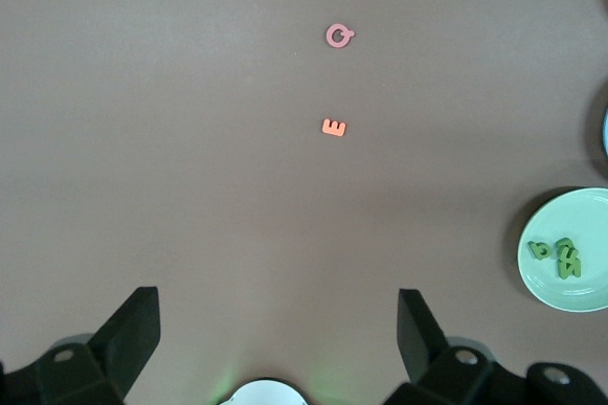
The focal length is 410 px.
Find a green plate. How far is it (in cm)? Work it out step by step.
Location: (597, 217)
Edge pixels: (576, 190), (576, 311)
Size in the image = 311 - 190 = 121 px
Real size ≈ 19.0 cm
Depth = focal length · real size / size in the image = 410 · 19.0 / 121 = 64.4 cm
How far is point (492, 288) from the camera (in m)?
0.646
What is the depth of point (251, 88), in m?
0.604
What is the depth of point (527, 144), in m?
0.597
